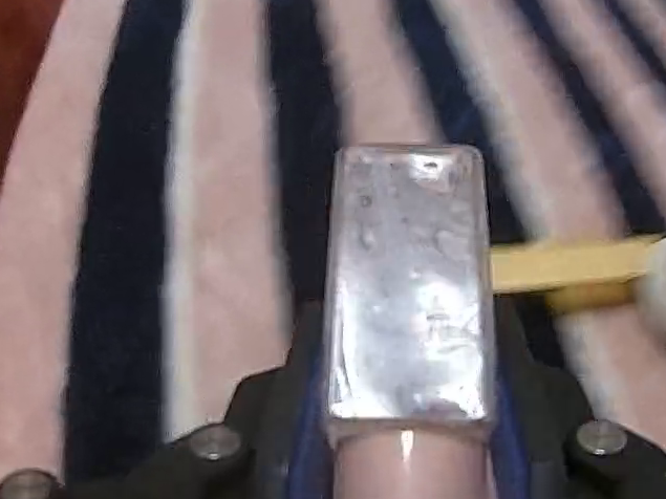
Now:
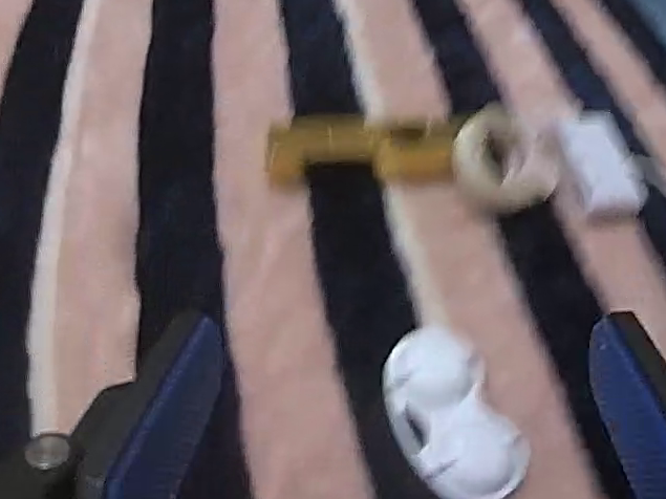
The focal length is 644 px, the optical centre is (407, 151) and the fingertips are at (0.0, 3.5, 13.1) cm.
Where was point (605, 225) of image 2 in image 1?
out of view
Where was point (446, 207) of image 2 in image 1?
[633, 339]
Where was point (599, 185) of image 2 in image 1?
out of view
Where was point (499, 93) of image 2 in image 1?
[653, 197]
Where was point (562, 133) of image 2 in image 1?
out of view
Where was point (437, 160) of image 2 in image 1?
[619, 286]
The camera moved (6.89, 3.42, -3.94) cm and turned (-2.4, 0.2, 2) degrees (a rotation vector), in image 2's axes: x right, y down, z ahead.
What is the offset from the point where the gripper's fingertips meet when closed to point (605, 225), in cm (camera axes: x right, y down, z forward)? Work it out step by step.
Same point in image 1: out of view, so can't triangulate
Estimated depth ~ 26.9 cm
Right of the camera ~ 8.6 cm
Down from the camera ~ 3.2 cm
Offset = (right, down, depth) - fingertips = (8.6, 3.2, 26.9) - (0.0, 3.5, 13.1) = (8.6, -0.3, 13.8) cm
Is that point where the fingertips would close? no
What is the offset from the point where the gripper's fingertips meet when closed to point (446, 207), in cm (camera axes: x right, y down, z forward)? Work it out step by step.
Same point in image 1: (633, 339)
Lens distortion: too large to triangulate
Estimated depth ~ 26.2 cm
Right of the camera = (x - centre x) * depth / focal length = (446 - 407) * 26.2 / 644 = 1.6 cm
Down from the camera = (y - centre y) * depth / focal length = (207 - 151) * 26.2 / 644 = 2.3 cm
Offset = (right, down, depth) - fingertips = (1.6, 2.3, 26.2) - (0.0, 3.5, 13.1) = (1.6, -1.2, 13.1) cm
Is that point where the fingertips would close? no
